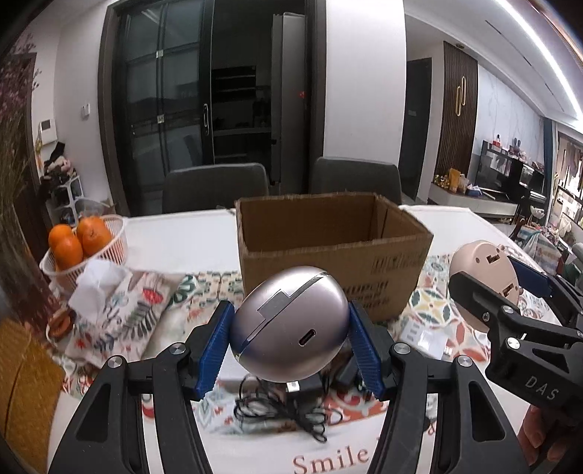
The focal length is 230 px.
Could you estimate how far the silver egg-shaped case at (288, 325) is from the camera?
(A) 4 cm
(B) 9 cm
(B) 9 cm
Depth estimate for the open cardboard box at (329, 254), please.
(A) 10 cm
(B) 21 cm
(B) 21 cm
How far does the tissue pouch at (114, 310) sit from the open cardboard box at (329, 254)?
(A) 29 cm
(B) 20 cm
(A) 29 cm
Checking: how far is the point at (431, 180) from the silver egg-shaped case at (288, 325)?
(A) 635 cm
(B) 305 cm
(B) 305 cm
